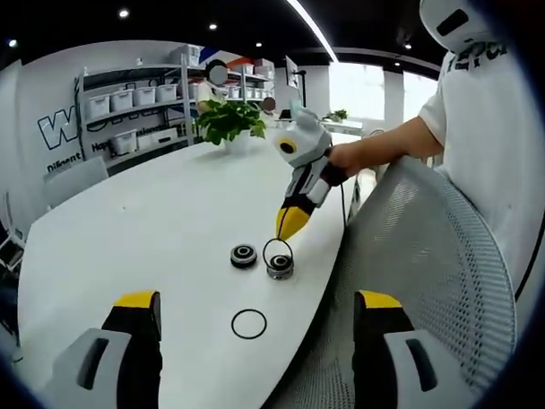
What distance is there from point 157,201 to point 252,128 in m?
0.575

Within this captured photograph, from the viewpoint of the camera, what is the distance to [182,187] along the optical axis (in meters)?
0.583

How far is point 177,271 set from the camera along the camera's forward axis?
0.890 ft

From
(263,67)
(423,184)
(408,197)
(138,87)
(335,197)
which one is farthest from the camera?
(263,67)

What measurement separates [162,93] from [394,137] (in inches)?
98.94

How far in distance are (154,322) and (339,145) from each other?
0.321 metres

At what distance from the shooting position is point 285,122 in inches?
81.30

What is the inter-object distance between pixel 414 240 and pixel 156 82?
3330 millimetres

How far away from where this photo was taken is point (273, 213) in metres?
0.434

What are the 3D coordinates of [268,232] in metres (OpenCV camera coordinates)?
(-0.008, 0.055, 0.368)

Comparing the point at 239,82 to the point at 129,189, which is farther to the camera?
the point at 239,82

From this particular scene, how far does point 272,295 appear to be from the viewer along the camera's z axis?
0.790 ft

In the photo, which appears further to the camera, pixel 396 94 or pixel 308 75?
pixel 308 75

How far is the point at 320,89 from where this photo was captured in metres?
4.847

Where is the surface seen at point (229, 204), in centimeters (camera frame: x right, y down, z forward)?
(-10.7, 0.1, 47.1)

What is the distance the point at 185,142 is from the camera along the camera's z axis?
272.6cm

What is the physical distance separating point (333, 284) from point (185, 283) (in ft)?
0.772

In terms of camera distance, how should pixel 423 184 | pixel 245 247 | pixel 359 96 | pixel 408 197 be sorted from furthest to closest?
pixel 359 96, pixel 245 247, pixel 408 197, pixel 423 184

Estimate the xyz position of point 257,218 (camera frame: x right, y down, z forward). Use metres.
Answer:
(-0.032, 0.030, 0.414)

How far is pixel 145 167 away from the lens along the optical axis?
2.857 ft

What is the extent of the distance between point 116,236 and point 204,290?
0.300m

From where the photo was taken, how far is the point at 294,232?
0.251 metres

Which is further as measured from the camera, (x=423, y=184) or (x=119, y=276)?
(x=119, y=276)
